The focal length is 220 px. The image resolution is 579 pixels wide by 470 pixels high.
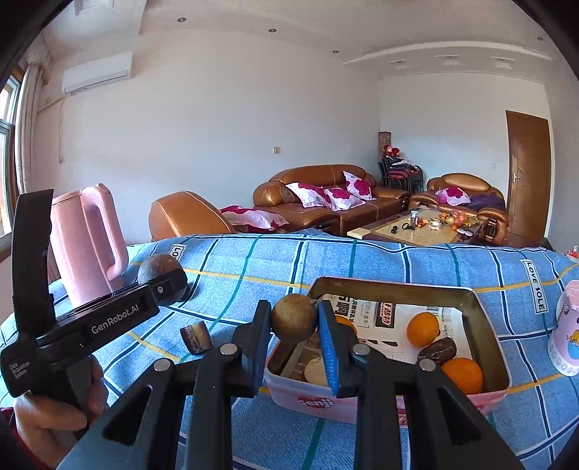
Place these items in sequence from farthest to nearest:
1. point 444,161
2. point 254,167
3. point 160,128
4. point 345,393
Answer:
point 444,161 → point 254,167 → point 160,128 → point 345,393

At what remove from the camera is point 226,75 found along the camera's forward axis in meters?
1.928

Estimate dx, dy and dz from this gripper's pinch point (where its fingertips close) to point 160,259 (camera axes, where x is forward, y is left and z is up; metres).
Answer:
(0.042, 0.116, 0.027)

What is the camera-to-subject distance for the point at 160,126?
5.604 ft

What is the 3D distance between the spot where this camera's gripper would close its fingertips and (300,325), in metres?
0.019

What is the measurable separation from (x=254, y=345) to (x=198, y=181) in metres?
2.407

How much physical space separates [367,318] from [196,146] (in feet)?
7.833

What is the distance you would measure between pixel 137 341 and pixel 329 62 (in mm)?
4147

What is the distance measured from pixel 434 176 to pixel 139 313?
4.388 metres

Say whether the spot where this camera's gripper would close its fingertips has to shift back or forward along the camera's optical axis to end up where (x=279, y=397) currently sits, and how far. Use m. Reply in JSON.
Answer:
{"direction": "forward", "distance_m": 0.019}

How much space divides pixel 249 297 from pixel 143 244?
13.90 inches

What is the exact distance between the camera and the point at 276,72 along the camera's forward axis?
89.50 inches

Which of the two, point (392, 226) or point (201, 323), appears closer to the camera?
point (201, 323)

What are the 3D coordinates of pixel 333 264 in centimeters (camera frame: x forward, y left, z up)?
(30.5, -5.8, -2.2)

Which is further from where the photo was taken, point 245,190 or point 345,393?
point 245,190

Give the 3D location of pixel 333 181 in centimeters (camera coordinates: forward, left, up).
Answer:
(286.2, -56.4, 90.5)

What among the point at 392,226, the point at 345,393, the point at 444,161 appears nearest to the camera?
the point at 345,393

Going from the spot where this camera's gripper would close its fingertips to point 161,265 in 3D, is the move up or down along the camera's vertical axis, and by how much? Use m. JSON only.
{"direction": "up", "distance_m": 0.022}

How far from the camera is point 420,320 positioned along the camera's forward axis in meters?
0.193

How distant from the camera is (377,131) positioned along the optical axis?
147.81 inches

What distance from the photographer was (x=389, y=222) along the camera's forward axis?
1.647 m

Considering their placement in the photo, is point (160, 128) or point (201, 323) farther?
point (160, 128)

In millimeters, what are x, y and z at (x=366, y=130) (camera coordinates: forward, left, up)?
(3548, -1383, 2198)

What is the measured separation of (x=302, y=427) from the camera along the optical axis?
0.134 meters

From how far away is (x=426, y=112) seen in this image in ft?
9.791

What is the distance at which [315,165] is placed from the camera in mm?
2828

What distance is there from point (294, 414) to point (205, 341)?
0.118 metres
